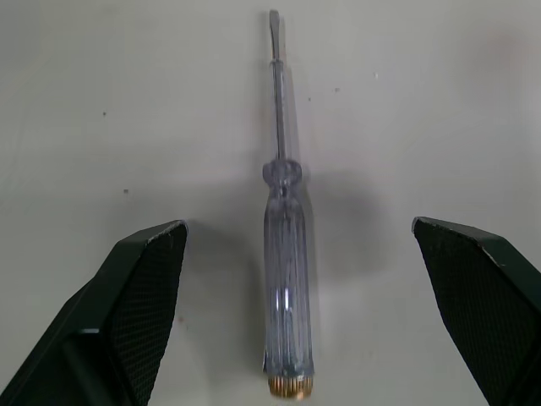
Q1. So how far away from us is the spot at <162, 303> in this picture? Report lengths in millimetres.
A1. 79

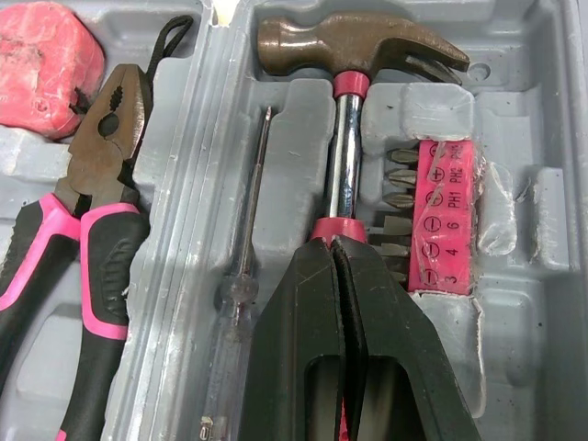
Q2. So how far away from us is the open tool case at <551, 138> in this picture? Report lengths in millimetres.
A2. 115

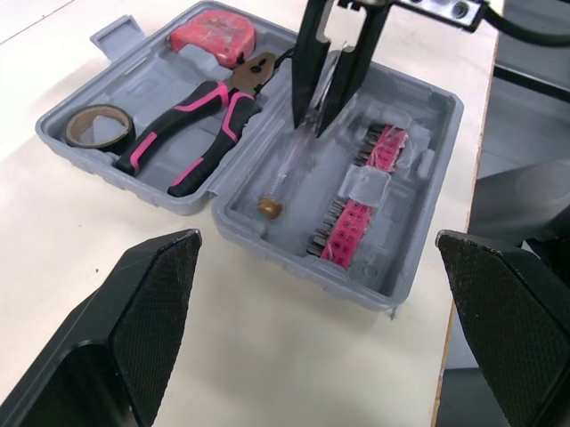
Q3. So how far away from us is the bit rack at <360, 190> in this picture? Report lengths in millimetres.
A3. 223

